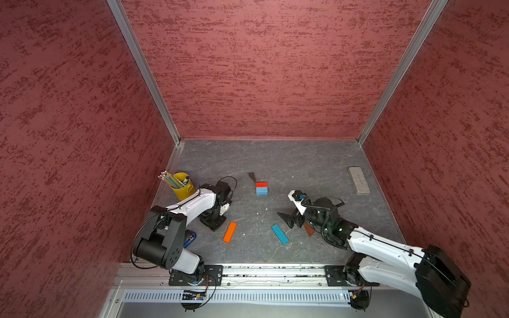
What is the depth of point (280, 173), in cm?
107.5
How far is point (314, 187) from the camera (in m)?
1.021
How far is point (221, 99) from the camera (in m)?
1.031
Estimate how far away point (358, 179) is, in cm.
101.5
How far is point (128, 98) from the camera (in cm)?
81.2
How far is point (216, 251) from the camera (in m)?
0.815
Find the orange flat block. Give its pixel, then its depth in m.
(230, 231), 0.863 m
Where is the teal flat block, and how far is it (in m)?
(282, 237), 0.847 m
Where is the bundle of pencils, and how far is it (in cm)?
(164, 175), 84.3 cm
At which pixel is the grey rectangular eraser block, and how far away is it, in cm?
(359, 180), 101.3 cm
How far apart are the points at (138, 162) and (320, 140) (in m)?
1.037
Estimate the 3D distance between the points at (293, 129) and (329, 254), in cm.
71.2
